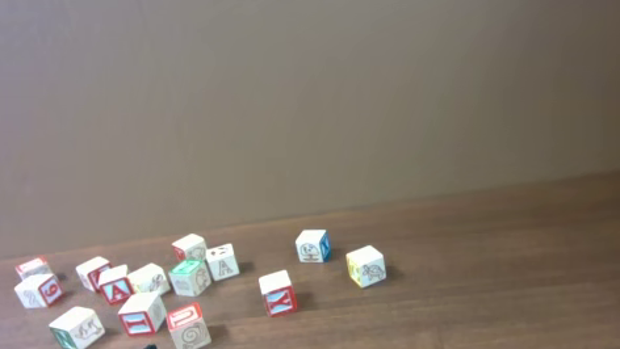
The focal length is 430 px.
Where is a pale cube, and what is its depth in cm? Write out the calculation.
Pixel: (365, 263)
Opposite edges: (360, 248), (372, 284)
Apparent size = √((372 - 360)² + (284 - 248)²) = 38 px
Real size ≈ 4.1 cm
Distance from the camera = focal length × real size / apparent size = 430 × 4.1 / 38 = 46.4 cm
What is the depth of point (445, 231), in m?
0.543
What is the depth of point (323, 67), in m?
0.557
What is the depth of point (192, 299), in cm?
48.0
